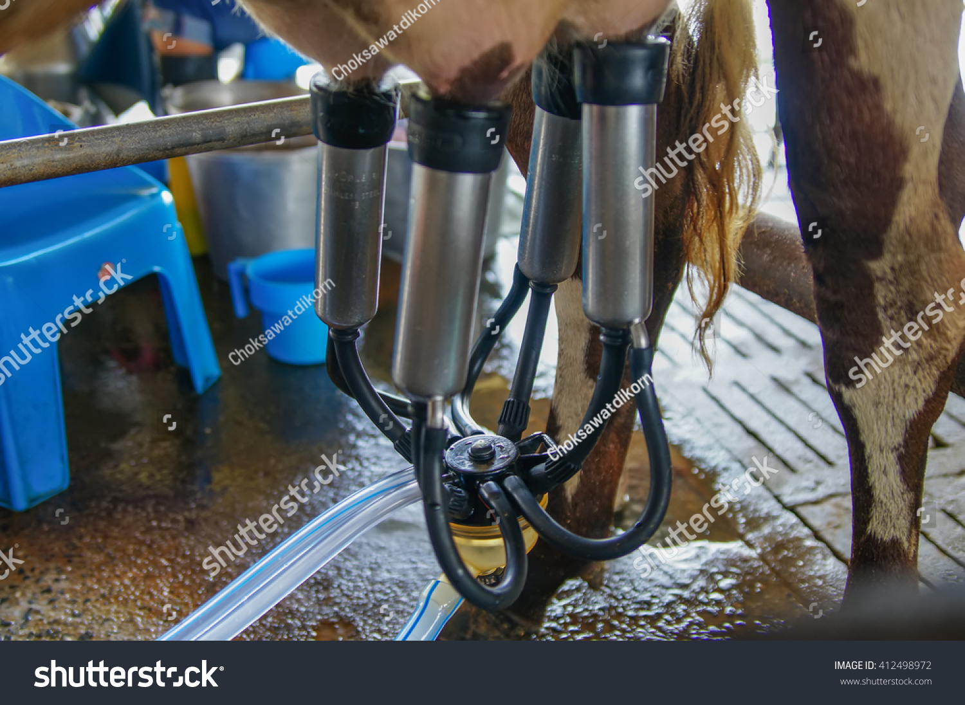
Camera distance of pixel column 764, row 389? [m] About 1.333 m.
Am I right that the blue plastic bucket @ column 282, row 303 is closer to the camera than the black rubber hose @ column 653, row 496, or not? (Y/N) N.
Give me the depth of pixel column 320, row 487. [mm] About 1183 mm.
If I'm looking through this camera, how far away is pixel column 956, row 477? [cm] About 116.5 cm.
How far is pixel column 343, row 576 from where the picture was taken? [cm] About 106.3 cm.
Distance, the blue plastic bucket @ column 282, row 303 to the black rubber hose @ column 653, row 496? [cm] About 72.8 cm.
